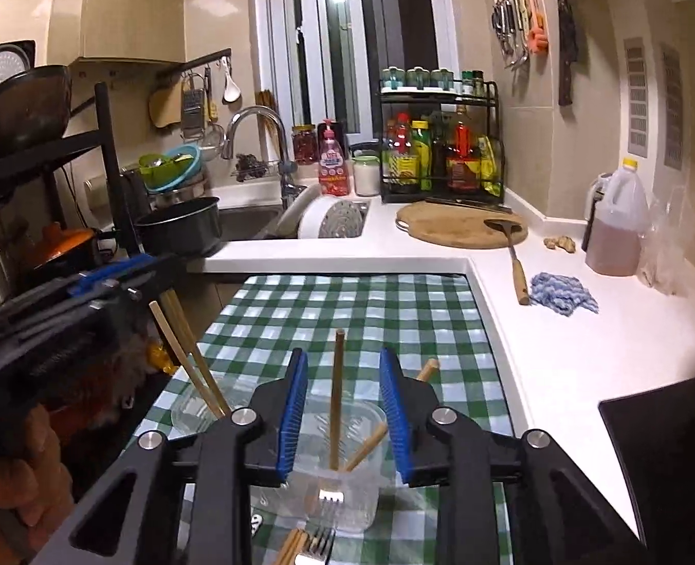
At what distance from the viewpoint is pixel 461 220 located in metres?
0.753

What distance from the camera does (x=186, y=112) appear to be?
105.1 cm

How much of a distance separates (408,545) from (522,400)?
0.192 m

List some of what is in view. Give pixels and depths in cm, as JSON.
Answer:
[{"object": "checked cloth", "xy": [353, 315], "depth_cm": 55.0}]

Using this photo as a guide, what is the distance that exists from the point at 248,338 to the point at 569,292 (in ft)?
1.767

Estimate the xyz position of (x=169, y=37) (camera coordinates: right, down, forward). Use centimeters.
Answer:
(-69.6, -96.6, 80.9)

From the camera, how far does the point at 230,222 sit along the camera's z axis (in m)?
1.015

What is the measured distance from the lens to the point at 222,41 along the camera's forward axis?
0.905m

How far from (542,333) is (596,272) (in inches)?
11.87

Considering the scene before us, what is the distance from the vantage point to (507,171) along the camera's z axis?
874 mm

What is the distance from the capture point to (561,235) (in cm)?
64.1

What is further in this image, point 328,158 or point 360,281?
point 328,158

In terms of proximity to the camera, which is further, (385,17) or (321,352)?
(385,17)

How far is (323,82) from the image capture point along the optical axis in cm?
106.3

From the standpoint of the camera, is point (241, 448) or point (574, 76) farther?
point (574, 76)

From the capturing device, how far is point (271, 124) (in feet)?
3.578

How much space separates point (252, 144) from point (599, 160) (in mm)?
1162

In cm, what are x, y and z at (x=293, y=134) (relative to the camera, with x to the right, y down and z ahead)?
(-20.2, -55.9, 109.3)
